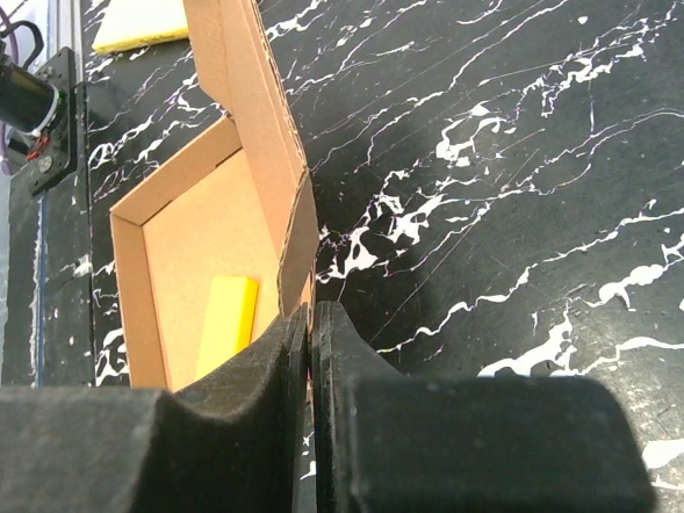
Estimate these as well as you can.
Prompt: I want to know how far the point at <597, 96> is from the point at <486, 259>. In millimeters, please.
Response: 105 mm

Prompt: I want to know how far the point at <466, 12> is from the point at <523, 207>. In millimeters, please.
Response: 145 mm

Prompt: I want to know how far the point at <426, 202> is from the point at <420, 28>. In millimeters, please.
Response: 131 mm

Prompt: How far off is the point at <466, 12> from whoever took this picture? In millimeters, please.
Response: 298 mm

Prompt: Give the depth of the point at <420, 28> relative to the camera. In millimeters, please.
Response: 312 mm

Prompt: Could you estimate how far the point at <459, 461> is from the camera? In millimeters, please.
Response: 30 mm

Prompt: I need to know: is the point at <597, 96> over 300 mm from the camera? Return a boolean.
Response: false

